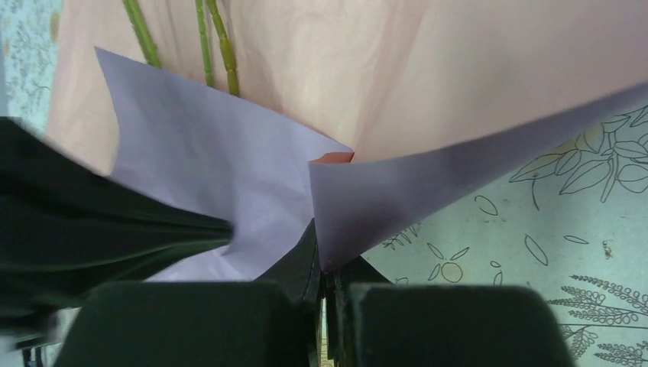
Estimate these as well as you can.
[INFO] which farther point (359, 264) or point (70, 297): point (70, 297)
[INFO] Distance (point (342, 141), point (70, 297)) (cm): 14.9
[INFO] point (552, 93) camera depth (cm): 12.1
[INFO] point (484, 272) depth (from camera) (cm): 14.0
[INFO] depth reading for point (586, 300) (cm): 12.0
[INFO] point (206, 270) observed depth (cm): 23.0
